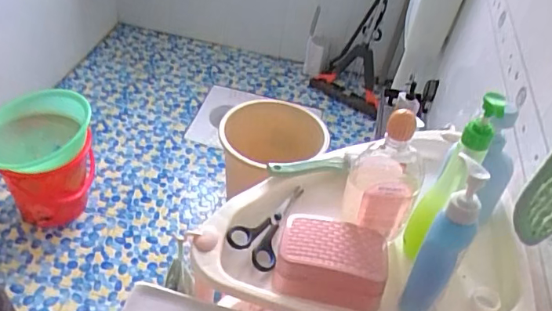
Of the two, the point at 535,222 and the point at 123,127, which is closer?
the point at 535,222

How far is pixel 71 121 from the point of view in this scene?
1522 mm

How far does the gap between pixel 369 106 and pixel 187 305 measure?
1789 millimetres

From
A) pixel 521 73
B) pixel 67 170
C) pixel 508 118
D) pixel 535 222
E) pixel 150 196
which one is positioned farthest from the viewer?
pixel 150 196

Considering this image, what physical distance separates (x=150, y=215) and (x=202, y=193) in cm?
21.9

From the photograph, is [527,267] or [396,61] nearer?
[527,267]

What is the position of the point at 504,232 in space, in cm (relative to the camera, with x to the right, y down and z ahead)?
(31.3, 10.6, 72.2)

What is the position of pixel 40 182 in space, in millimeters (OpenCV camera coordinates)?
(-713, 83, 1478)

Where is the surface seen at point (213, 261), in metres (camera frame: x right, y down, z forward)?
(-0.076, 0.128, 0.607)

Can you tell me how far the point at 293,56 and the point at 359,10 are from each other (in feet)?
1.263

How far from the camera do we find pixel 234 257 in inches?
25.54

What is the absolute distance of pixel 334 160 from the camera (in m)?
0.784

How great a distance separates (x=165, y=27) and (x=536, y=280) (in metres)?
2.174

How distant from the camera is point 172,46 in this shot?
252.9 centimetres

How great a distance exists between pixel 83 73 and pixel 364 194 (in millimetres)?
1902

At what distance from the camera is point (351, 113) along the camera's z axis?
2.266m

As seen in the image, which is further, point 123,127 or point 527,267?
point 123,127

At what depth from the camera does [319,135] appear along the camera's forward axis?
1.688m

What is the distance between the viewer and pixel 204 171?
194.3 centimetres

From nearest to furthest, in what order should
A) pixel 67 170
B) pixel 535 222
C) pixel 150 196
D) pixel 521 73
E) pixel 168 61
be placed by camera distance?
pixel 535 222 < pixel 521 73 < pixel 67 170 < pixel 150 196 < pixel 168 61

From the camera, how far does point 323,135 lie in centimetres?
168.8

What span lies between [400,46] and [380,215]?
5.281ft

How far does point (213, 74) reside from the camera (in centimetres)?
240.7
